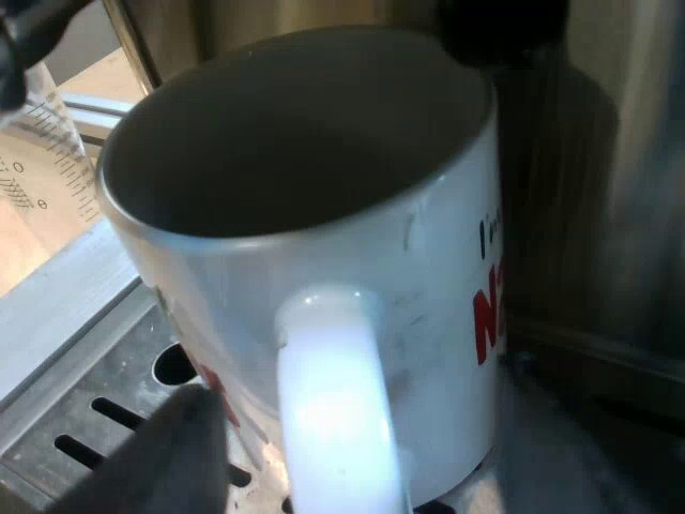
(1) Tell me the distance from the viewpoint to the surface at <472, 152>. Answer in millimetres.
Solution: The depth is 111 millimetres.
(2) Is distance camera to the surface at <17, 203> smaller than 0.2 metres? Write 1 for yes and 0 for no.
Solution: 0
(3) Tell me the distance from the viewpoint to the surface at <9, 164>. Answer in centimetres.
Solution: That's 30.9 centimetres.
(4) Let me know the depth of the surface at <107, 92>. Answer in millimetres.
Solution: 500 millimetres, roughly.
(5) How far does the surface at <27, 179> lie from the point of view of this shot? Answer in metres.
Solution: About 0.315 metres from the camera.
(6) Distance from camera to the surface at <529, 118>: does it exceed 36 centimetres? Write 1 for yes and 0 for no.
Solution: 0
